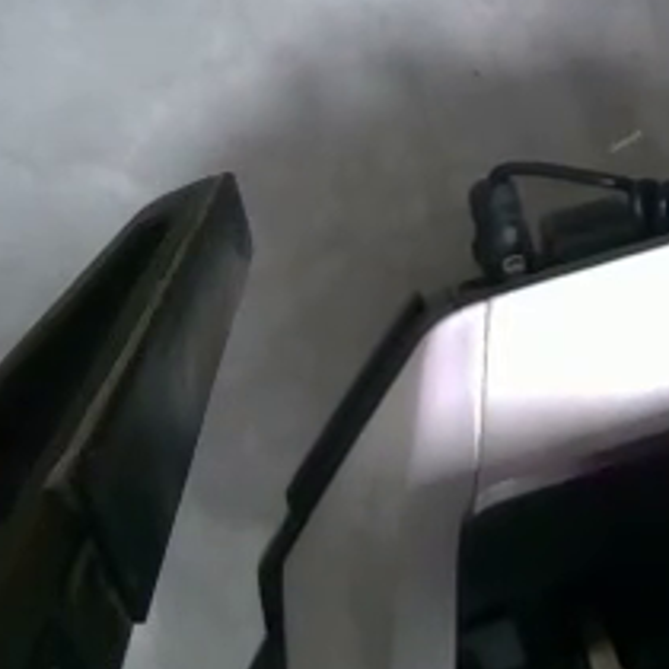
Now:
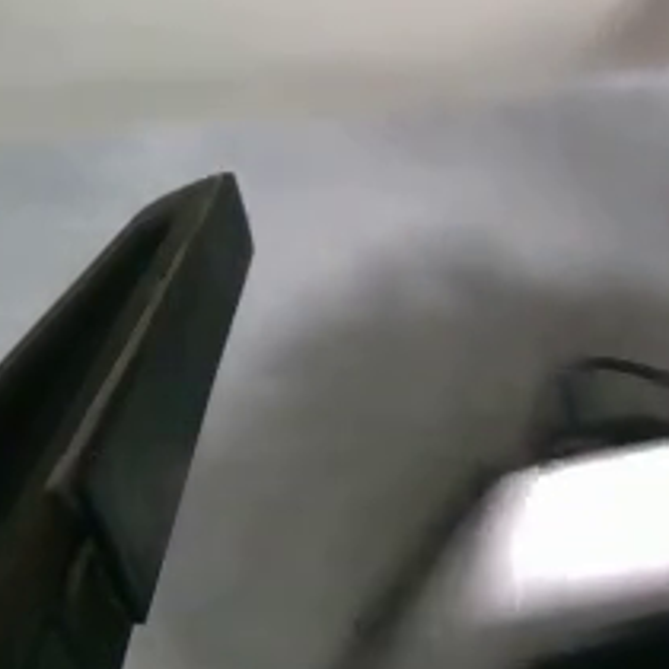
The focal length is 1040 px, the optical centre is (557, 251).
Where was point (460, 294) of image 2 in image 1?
[392, 83]
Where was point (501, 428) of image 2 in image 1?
[450, 230]
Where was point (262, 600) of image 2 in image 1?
[229, 433]
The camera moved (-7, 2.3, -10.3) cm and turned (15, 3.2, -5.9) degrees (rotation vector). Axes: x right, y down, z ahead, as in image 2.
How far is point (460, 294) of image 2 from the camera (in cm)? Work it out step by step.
In image 1: (392, 83)
Lens distortion: small
Corrected for the turn = (392, 83) rotated by (-15, -3.2, 5.9) degrees = (338, 337)
Disparity in x = 338 - 460 = -122 px
Pixels from centre = 338 - 557 = -219 px
Depth = (focal length × move right - pixels from centre × move ahead) / disparity = (1040 × (-7) - (-219) × (-10.3)) / (-122) = (-7280 - 2255.7) / (-122) = -9535.7 / (-122) = 78.2 cm
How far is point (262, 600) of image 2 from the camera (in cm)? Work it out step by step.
In image 1: (229, 433)
Lens distortion: small
Corrected for the turn = (229, 433) rotated by (-15, -3.2, 5.9) degrees = (100, 698)
Disparity in x = 100 - 262 = -162 px
Pixels from centre = 100 - 557 = -457 px
Depth = (focal length × move right - pixels from centre × move ahead) / disparity = (1040 × (-7) - (-457) × (-10.3)) / (-162) = (-7280 - 4707.1) / (-162) = -11987.1 / (-162) = 74.0 cm
